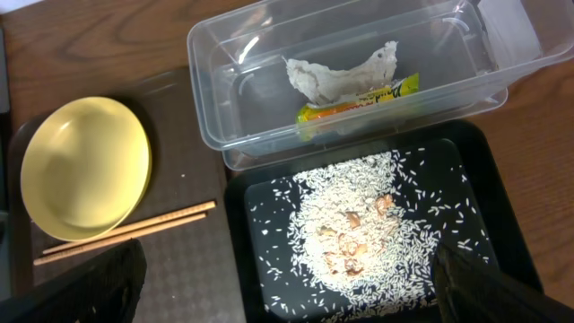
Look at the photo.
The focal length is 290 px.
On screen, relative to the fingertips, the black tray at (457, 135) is higher.
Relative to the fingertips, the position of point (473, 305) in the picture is lower.
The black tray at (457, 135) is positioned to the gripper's right.
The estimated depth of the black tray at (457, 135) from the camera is 31.1 centimeters.
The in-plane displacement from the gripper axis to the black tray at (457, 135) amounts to 18.5 centimeters right and 3.3 centimeters down.
